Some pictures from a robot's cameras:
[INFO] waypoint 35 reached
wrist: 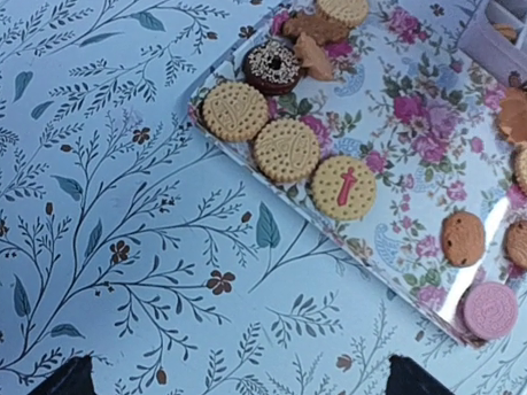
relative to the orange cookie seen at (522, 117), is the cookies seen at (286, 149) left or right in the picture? Left
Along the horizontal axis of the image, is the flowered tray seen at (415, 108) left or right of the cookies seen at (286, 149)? Right
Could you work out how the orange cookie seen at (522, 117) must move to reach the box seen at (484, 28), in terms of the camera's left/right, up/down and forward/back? 1.2 in to the left, then 3.0 in up, then 0.0 in forward
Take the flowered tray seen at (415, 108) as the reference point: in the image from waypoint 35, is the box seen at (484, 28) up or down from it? Up
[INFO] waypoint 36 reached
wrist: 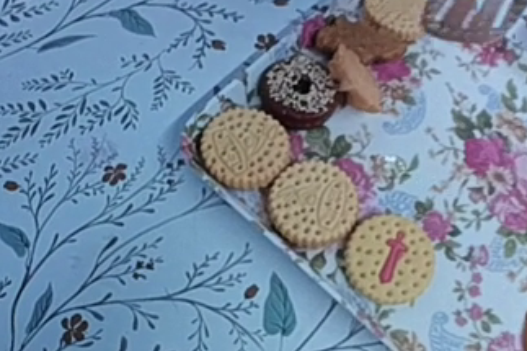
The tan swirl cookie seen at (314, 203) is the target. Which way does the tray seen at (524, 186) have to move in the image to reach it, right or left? Left
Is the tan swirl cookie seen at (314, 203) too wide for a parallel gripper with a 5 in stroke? No
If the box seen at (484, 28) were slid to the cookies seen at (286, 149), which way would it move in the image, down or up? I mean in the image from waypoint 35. Down
